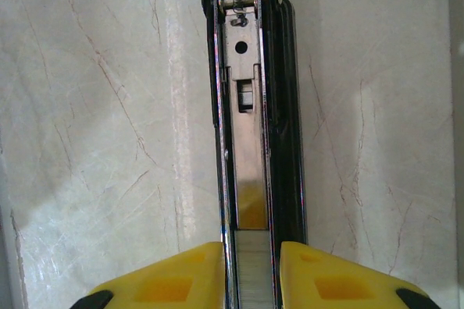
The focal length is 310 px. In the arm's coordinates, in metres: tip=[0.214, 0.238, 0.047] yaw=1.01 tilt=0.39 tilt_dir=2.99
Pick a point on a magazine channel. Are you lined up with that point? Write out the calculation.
Magazine channel: at (248, 135)
Where the gripper would land: (254, 249)
Gap right in the image ≈ -0.002 m
Gap up in the image ≈ 0.037 m
Image right, in the arm's axes = (cos(yaw), sin(yaw)) = (cos(1.01), sin(1.01)) = (0.532, 0.847)
Image up, in the arm's axes = (-sin(yaw), cos(yaw)) = (-0.847, 0.532)
Move = gap right × image right + gap up × image up = -0.002 × (0.532, 0.847) + 0.037 × (-0.847, 0.532) = (-0.032, 0.018) m
Goal = tip + move = (0.214, 0.238) + (-0.032, 0.018) = (0.182, 0.256) m
Distance to move = √((-0.032)² + 0.018²) = 0.037 m
Lined up (within 0.02 m)? 0.037 ≥ 0.02, so no
